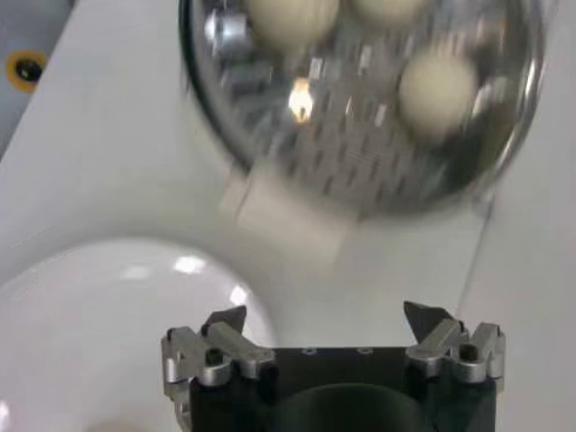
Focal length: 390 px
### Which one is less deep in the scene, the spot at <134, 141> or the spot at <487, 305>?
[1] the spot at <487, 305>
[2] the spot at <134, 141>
2

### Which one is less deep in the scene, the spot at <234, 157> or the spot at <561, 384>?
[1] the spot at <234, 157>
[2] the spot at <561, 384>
1

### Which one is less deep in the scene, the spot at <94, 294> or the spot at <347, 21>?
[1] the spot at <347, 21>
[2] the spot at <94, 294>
1

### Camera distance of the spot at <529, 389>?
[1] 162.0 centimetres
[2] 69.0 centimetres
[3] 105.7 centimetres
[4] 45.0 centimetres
4

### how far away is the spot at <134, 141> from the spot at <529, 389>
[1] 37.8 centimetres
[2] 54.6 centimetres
2

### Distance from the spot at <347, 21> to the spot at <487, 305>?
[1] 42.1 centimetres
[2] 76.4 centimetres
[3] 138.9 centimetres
1

